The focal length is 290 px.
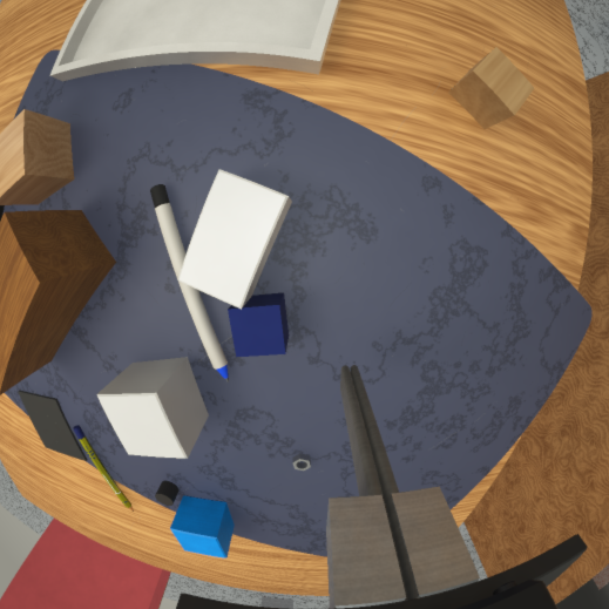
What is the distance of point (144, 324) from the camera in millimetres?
179

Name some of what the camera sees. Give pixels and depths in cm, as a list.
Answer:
- pen [189, 292]: 16.3 cm
- nut [302, 464]: 20.7 cm
- block [234, 238]: 13.3 cm
- cube [155, 407]: 14.0 cm
- cap [167, 493]: 20.9 cm

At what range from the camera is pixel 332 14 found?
0.357ft

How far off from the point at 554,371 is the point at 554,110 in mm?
223

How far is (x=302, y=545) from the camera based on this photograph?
248 millimetres

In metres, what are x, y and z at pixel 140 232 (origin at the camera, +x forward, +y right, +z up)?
(0.163, -0.107, 0.046)

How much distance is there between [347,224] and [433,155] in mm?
71

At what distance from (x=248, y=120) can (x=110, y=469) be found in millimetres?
345

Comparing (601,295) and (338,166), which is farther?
(601,295)

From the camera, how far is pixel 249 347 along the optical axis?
152mm

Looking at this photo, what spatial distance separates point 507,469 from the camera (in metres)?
0.400

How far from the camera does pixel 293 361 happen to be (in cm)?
18.4

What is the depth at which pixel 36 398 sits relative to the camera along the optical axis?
0.666 feet

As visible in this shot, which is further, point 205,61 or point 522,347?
point 522,347

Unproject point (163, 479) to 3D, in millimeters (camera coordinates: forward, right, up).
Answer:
(223, -137, -170)

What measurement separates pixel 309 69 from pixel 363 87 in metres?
0.034

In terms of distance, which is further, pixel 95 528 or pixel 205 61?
pixel 95 528

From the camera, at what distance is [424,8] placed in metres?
0.115
